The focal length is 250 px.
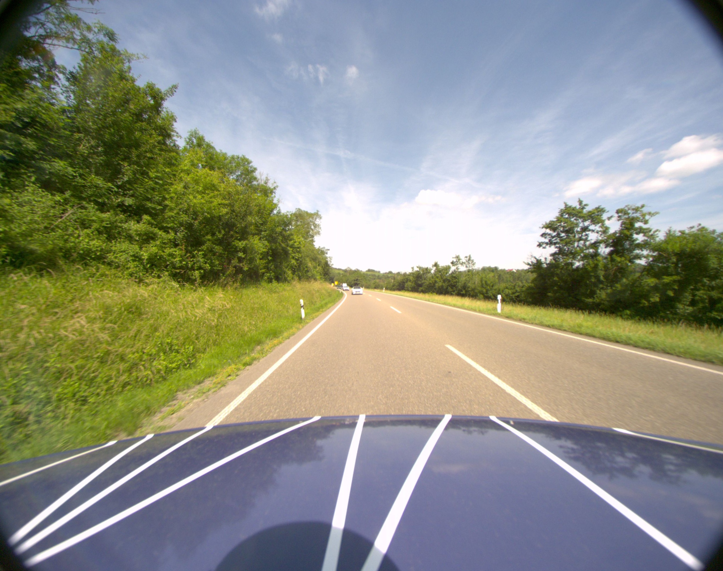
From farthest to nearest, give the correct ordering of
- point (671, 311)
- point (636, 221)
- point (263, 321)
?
point (636, 221)
point (671, 311)
point (263, 321)

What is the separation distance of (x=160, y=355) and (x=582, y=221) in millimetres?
34883

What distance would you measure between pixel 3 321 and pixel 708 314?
3493 centimetres

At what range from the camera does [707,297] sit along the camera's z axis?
16.2 meters

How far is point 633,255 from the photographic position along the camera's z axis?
76.6 ft

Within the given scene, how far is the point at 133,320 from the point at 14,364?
2.85 meters

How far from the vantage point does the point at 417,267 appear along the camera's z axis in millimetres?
75766

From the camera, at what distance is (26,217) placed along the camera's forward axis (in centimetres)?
600

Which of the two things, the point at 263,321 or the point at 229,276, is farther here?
the point at 229,276

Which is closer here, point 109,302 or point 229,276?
point 109,302

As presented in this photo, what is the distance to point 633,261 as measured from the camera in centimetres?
2269

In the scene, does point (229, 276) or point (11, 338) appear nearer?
point (11, 338)

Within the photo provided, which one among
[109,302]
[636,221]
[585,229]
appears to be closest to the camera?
[109,302]

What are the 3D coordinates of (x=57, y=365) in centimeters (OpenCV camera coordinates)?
(-483, 123, 402)

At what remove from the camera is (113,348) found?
500cm

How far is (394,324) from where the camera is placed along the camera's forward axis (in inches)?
422

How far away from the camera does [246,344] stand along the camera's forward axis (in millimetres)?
7256

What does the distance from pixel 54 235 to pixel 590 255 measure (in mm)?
34893

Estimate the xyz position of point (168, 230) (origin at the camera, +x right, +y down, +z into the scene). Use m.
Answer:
(-7.17, -2.13, 9.35)

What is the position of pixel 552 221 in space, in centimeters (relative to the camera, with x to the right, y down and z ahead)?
(2068, -729, 2774)

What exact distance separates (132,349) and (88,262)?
135 inches

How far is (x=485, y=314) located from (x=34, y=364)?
14.8 m

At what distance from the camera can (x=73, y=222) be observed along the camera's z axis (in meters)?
7.14
